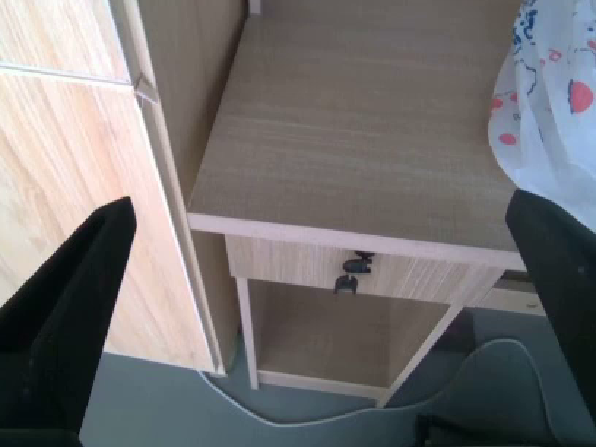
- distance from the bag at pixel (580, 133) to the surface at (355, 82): 0.229 meters
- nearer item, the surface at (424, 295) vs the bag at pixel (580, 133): the bag at pixel (580, 133)
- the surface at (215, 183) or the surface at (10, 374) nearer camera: the surface at (10, 374)
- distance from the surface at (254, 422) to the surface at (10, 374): 0.972 meters
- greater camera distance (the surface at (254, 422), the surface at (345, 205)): the surface at (254, 422)
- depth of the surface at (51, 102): 0.394 meters
